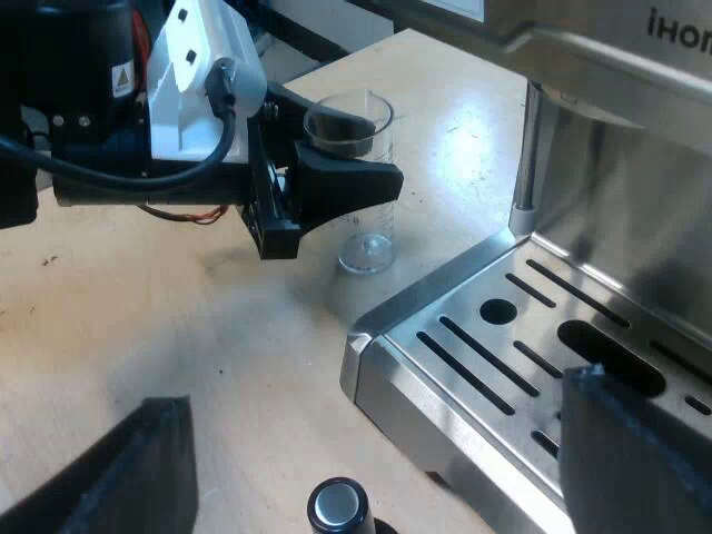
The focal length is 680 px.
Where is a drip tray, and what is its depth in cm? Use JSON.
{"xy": [456, 373], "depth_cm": 33.0}
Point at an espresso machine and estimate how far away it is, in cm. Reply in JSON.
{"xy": [537, 373], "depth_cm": 32.5}
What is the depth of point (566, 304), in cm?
35.4
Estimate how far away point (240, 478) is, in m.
0.366
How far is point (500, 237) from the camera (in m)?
0.401
